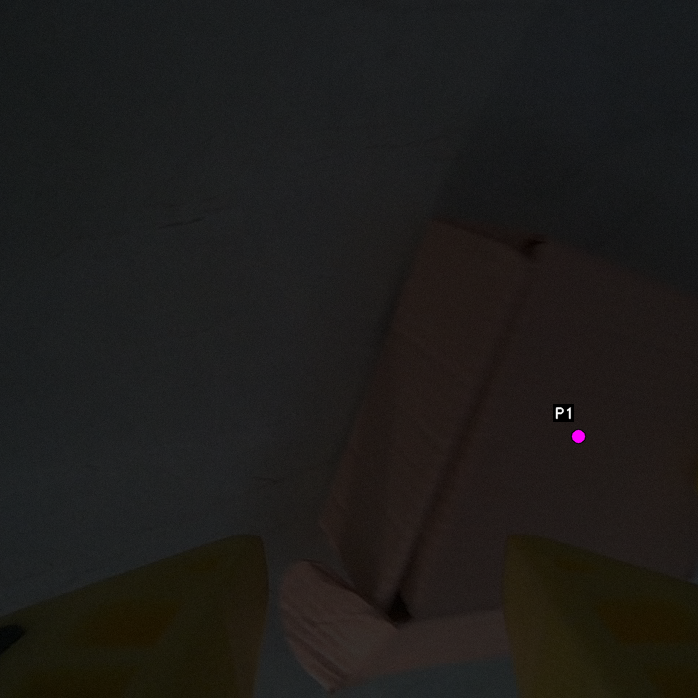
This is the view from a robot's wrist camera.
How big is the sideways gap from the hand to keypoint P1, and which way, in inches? right: 2
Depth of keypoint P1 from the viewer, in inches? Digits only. 6
